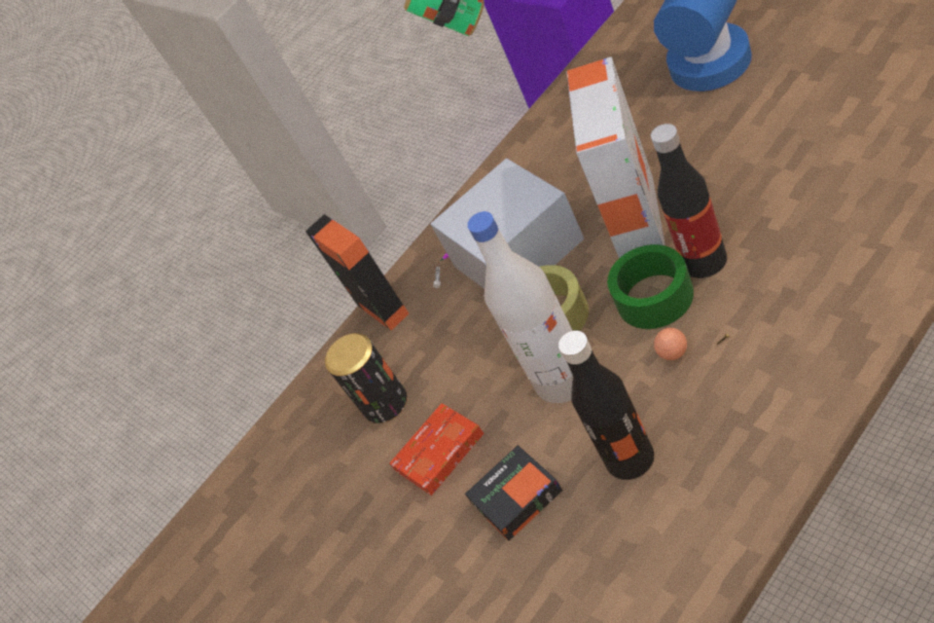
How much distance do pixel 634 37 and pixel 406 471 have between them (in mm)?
839

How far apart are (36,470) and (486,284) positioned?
83.45 inches

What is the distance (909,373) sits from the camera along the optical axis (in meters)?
2.170

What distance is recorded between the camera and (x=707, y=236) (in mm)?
1357

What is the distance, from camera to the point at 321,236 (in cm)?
147.8

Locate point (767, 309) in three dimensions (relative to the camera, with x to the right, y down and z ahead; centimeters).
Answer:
(37.0, -0.3, 134.4)

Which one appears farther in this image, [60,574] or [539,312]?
[60,574]

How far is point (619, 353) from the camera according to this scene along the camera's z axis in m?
1.385

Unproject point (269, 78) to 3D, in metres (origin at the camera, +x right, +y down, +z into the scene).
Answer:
(-0.469, -0.554, 2.592)

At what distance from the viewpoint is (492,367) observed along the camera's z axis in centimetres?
144.8

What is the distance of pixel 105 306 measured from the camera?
328.5 centimetres

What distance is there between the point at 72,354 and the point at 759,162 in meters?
2.329

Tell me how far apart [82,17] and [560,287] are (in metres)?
3.797

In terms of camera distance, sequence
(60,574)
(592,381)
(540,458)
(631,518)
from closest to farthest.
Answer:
(592,381) → (631,518) → (540,458) → (60,574)

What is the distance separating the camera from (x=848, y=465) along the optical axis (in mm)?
2095

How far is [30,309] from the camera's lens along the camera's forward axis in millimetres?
3419
